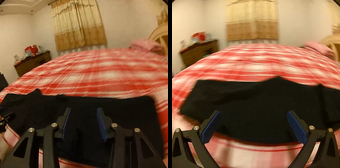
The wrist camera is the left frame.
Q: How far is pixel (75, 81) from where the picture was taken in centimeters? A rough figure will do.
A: 32 cm.
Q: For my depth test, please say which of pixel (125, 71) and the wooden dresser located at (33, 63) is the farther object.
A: The wooden dresser located at (33, 63).
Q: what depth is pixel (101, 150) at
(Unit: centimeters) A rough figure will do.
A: 9 cm.
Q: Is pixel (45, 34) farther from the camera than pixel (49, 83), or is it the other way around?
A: Pixel (45, 34).
